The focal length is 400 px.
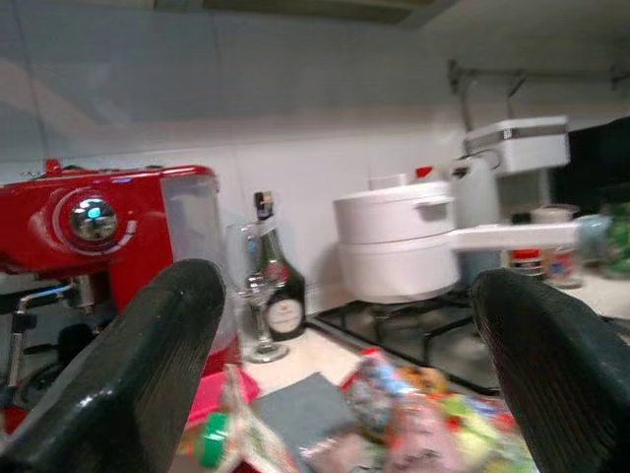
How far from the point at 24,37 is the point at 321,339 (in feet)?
2.096

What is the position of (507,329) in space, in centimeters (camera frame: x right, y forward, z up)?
(4.0, 8.4, -1.9)

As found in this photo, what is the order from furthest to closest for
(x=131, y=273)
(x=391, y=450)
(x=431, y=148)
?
1. (x=431, y=148)
2. (x=131, y=273)
3. (x=391, y=450)

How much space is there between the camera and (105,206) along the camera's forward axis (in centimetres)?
42.8

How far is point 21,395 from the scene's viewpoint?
1.427ft

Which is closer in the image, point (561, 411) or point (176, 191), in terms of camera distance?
point (561, 411)

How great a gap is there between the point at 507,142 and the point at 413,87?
24.4 cm

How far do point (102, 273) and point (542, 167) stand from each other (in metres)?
0.937

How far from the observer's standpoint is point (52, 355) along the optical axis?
21.54 inches

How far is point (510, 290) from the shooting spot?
85 millimetres

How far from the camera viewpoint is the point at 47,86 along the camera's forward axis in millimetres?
603

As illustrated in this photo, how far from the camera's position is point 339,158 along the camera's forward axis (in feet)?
2.743

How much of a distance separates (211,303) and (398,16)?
0.922 meters

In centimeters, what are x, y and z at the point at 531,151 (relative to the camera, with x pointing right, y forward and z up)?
(48.9, 91.4, 20.1)

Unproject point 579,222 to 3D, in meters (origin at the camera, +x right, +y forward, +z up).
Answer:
(0.347, 0.529, 0.022)

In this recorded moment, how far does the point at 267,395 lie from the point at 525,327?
1.402 ft

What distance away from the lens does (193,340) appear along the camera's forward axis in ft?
0.256

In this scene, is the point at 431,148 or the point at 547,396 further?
the point at 431,148

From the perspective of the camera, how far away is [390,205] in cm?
58.5

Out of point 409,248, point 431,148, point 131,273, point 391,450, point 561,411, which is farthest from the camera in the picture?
point 431,148

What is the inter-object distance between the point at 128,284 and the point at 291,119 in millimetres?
480

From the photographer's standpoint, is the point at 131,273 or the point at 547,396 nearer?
the point at 547,396

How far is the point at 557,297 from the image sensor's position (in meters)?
0.075
